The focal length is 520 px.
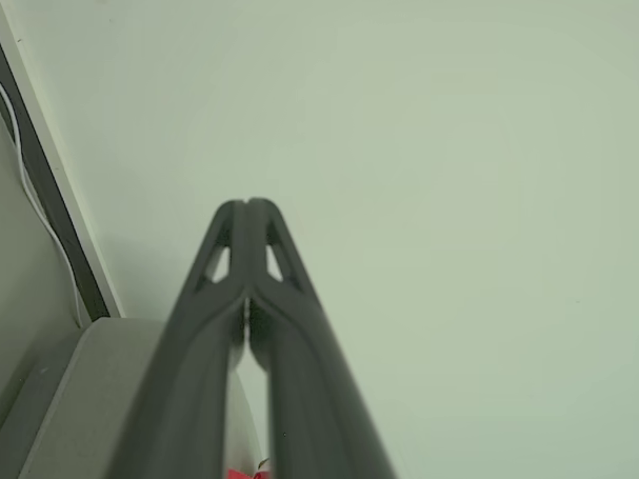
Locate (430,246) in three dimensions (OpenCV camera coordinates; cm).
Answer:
(14.8, 0.8, 75.7)

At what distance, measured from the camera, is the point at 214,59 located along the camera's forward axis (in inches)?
22.70

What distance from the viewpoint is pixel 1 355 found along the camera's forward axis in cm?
61.1

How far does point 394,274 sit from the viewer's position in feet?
2.61

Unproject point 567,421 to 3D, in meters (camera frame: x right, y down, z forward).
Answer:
(0.418, 0.309, 0.996)

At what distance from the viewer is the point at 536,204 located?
2.286 ft

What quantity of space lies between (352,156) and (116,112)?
1.015ft

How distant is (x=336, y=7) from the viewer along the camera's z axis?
0.54 metres

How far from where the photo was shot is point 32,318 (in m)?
0.67

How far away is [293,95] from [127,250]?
38.4cm

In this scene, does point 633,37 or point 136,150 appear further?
point 136,150

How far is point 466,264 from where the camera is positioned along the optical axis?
77.1 cm

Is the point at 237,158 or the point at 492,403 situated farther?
the point at 492,403

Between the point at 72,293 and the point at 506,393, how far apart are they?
74.7 centimetres

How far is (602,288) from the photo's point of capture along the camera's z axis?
787mm

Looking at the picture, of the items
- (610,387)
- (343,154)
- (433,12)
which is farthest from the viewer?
(610,387)

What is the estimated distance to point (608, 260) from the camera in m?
0.75

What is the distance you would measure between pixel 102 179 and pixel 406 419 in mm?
730

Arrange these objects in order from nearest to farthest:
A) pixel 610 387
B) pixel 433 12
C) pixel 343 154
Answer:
pixel 433 12 < pixel 343 154 < pixel 610 387

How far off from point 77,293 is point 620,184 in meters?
0.77

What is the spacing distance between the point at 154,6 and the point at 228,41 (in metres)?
0.09

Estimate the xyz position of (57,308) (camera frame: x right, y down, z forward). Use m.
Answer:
(-0.393, 0.107, 0.734)

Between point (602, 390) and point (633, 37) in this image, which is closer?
point (633, 37)
